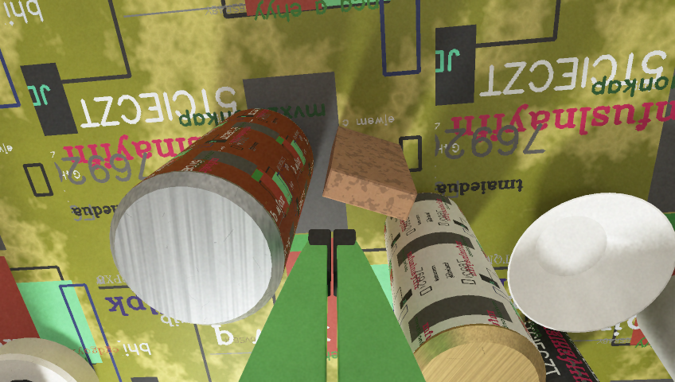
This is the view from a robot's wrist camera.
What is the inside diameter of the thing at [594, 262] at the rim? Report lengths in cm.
9.5
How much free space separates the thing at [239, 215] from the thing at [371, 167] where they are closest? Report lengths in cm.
1.2
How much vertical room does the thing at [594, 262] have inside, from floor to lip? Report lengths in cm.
2.5
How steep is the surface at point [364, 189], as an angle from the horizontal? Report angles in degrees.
0
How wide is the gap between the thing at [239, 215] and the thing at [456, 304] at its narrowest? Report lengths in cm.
5.5
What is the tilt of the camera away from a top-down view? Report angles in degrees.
22
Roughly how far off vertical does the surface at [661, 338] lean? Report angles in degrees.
8
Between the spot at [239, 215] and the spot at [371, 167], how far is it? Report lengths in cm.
7.6
